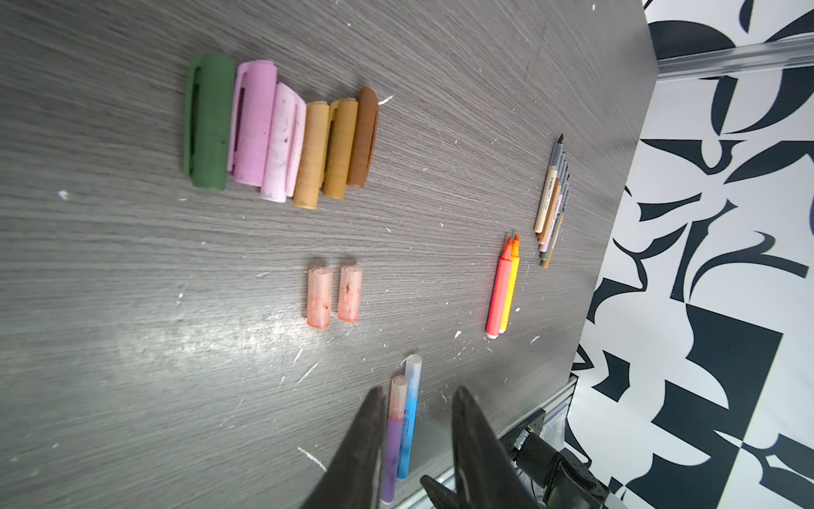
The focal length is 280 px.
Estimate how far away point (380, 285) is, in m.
0.234
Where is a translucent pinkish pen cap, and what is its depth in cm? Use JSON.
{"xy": [352, 272], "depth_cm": 19.9}
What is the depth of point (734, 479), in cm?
54.3
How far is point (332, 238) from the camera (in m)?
0.196
